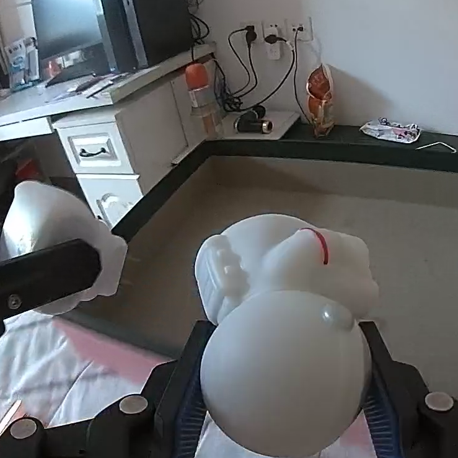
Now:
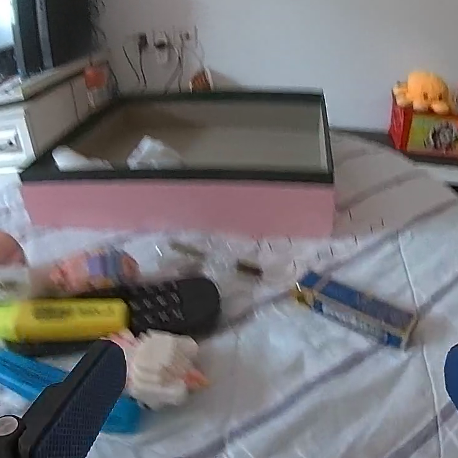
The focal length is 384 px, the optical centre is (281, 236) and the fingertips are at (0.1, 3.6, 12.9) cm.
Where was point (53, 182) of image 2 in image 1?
[101, 338]
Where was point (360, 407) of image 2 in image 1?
out of view
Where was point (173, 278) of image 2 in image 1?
out of view
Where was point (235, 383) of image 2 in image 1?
out of view
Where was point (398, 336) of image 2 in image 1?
out of view
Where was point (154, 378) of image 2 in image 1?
out of view
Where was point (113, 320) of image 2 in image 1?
out of view
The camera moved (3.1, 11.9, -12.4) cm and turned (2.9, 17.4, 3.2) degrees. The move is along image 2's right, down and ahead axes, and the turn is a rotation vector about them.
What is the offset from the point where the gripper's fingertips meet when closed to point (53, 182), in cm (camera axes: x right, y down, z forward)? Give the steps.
Same point in image 1: (101, 338)
Lens distortion: too large to triangulate
Depth ≈ 28.1 cm
Right of the camera ≈ -19.4 cm
Down from the camera ≈ -4.6 cm
From the fingertips = (right, down, depth) - fingertips = (-19.4, -4.6, 28.1) - (0.1, 3.6, 12.9) = (-19.5, -8.2, 15.2) cm
Is that point where the fingertips would close? no
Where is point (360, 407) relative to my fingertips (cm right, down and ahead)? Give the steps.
Same point in image 1: out of view, so can't triangulate
Depth ≈ 17.6 cm
Right of the camera ≈ 3.9 cm
Down from the camera ≈ 8.6 cm
From the fingertips = (right, down, depth) - fingertips = (3.9, 8.6, 17.6) - (0.1, 3.6, 12.9) = (3.8, 5.0, 4.7) cm
Is that point where the fingertips would close? no
